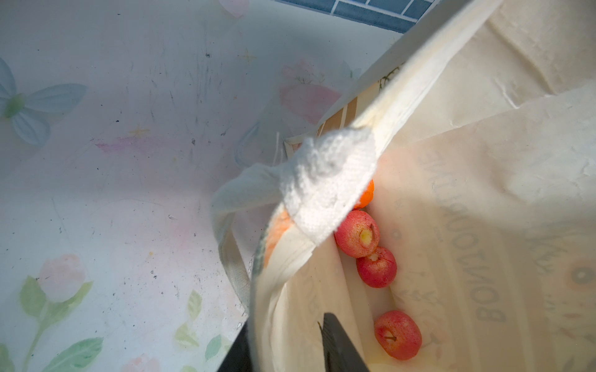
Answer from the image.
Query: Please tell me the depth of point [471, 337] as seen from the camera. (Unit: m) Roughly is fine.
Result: 0.23 meters.
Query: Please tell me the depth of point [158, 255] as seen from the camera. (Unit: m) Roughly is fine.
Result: 0.25 meters.
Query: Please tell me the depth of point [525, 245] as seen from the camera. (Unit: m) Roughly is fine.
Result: 0.20 meters.
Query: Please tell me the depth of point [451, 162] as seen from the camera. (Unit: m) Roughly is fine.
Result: 0.22 meters.
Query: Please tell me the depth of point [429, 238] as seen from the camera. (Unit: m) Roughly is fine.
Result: 0.26 meters.
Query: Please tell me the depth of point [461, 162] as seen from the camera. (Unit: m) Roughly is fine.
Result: 0.21 meters.
